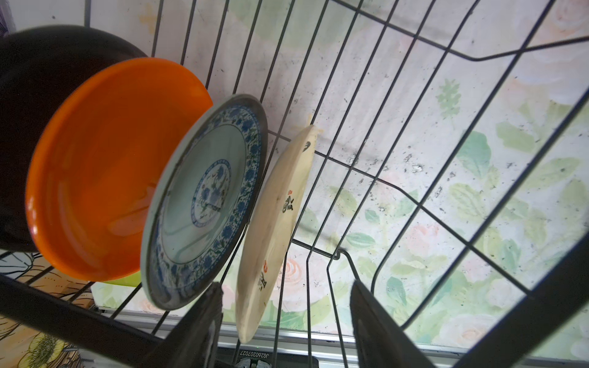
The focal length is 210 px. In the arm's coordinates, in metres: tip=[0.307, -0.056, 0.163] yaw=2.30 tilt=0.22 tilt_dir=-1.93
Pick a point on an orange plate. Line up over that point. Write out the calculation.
Orange plate: at (93, 146)
Spot straight below the gripper: (298, 186)
Gap right in the image ≈ -0.107 m
Gap up in the image ≈ 0.059 m
Image right, in the arm's axes = (cos(yaw), sin(yaw)) = (cos(2.30), sin(2.30)) = (-0.666, 0.746)
Image up, in the arm's axes = (-sin(yaw), cos(yaw)) = (-0.746, -0.666)
Move = gap right × image right + gap up × image up = -0.107 × (-0.666, 0.746) + 0.059 × (-0.746, -0.666) = (0.027, -0.119) m
New position = tip + move = (0.307, -0.056) + (0.027, -0.119) = (0.334, -0.175) m
Length of the move = √(0.027² + (-0.119)²) = 0.122 m
Lined up before moving (within 0.02 m)? 0.122 ≥ 0.02, so no
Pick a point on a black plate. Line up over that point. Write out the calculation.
Black plate: at (50, 58)
Spot straight below the gripper: (298, 186)
Gap right in the image ≈ -0.121 m
Gap up in the image ≈ 0.100 m
Image right, in the arm's axes = (cos(yaw), sin(yaw)) = (cos(2.30), sin(2.30)) = (-0.666, 0.746)
Image up, in the arm's axes = (-sin(yaw), cos(yaw)) = (-0.746, -0.666)
Move = gap right × image right + gap up × image up = -0.121 × (-0.666, 0.746) + 0.100 × (-0.746, -0.666) = (0.006, -0.157) m
New position = tip + move = (0.307, -0.056) + (0.006, -0.157) = (0.313, -0.213) m
Length of the move = √(0.006² + (-0.157)²) = 0.157 m
Lined up before moving (within 0.02 m)? 0.157 ≥ 0.02, so no
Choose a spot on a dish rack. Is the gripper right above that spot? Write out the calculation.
Dish rack: at (119, 328)
Spot straight below the gripper: (298, 186)
Gap right in the image ≈ -0.099 m
Gap up in the image ≈ -0.039 m
Image right, in the arm's axes = (cos(yaw), sin(yaw)) = (cos(2.30), sin(2.30)) = (-0.666, 0.746)
Image up, in the arm's axes = (-sin(yaw), cos(yaw)) = (-0.746, -0.666)
Move = gap right × image right + gap up × image up = -0.099 × (-0.666, 0.746) + (-0.039) × (-0.746, -0.666) = (0.095, -0.048) m
New position = tip + move = (0.307, -0.056) + (0.095, -0.048) = (0.402, -0.104) m
Length of the move = √(0.095² + (-0.048)²) = 0.106 m
Lined up (within 0.02 m)? 0.106 ≥ 0.02, so no
